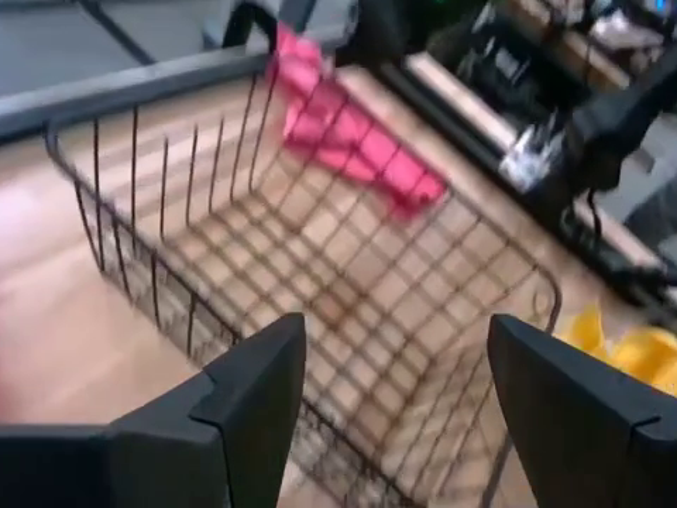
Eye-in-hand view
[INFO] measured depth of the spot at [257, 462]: 7 centimeters
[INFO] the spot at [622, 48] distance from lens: 145 centimeters
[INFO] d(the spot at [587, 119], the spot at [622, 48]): 123 centimeters
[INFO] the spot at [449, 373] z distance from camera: 41 centimeters
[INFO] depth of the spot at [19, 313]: 29 centimeters
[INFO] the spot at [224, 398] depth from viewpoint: 7 centimeters
